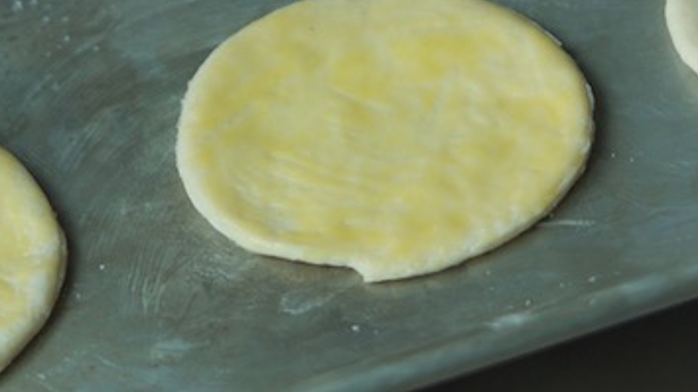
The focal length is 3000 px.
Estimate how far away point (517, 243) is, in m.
0.691
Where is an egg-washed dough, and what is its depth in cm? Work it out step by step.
Position in the image: (385, 129)
Edge pixels: (176, 148), (590, 113)
Apparent span = sqrt((590 - 176)^2 + (148 - 113)^2) = 415 px
True span: about 9.9 cm
Distance = focal length * true span / apparent span = 3000 * 9.9 / 415 = 71.6 cm
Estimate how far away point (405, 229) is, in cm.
69.3
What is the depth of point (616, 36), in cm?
73.0
